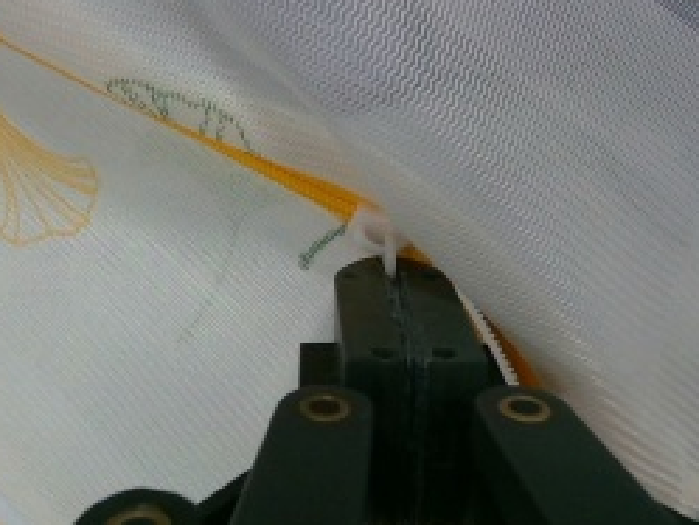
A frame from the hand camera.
- Tell me the distance between the camera and pixel (26, 99). Use a full sentence.
- Judging by eye, pixel (26, 99) is 14.6 centimeters from the camera.
- Would pixel (116, 450) be more than 9 centimeters from the camera in this shot? Yes or no?
- Yes.
- How far is pixel (35, 110) from me, looking through this camera? Use a full sentence.
- The scene depth at pixel (35, 110) is 14.5 centimeters.
- Is pixel (290, 355) less than 6 centimeters from the camera? Yes or no?
- No.
- Can you measure pixel (540, 298) to pixel (240, 307)? Use a full sentence.
- The vector from pixel (540, 298) to pixel (240, 307) has a length of 5.8 centimeters.
- Estimate how far from the lens pixel (240, 307) is. Use a full sentence.
- The picture puts pixel (240, 307) at a depth of 12.3 centimeters.
- Tell me the distance between the camera and pixel (540, 298). Use a full sentence.
- From where the picture was taken, pixel (540, 298) is about 10.3 centimeters away.
